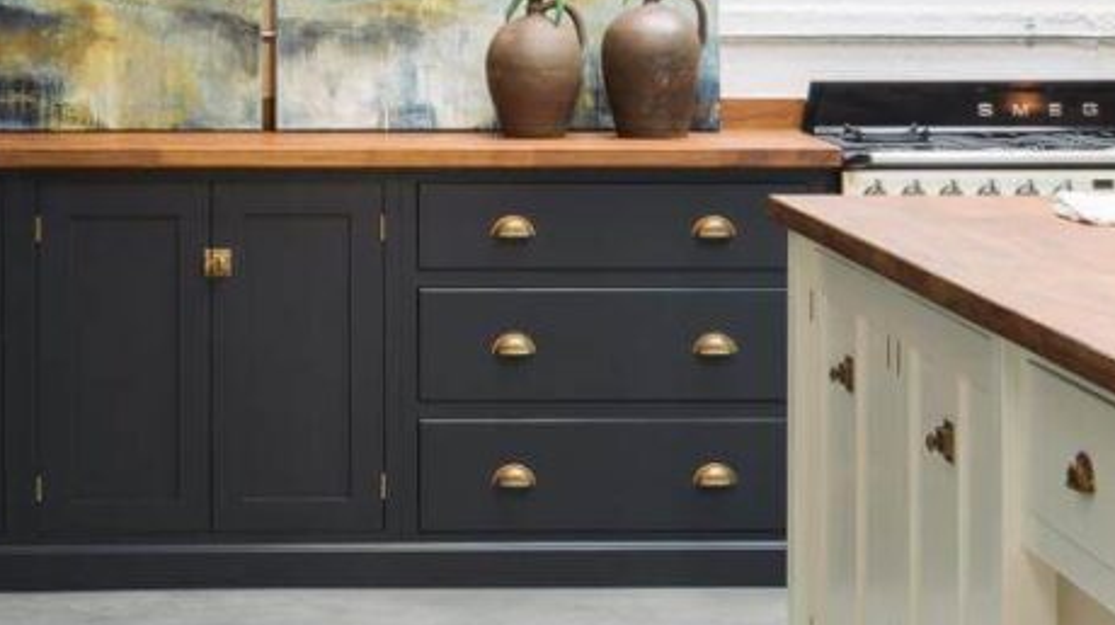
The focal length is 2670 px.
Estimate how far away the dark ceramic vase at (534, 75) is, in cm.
647.3
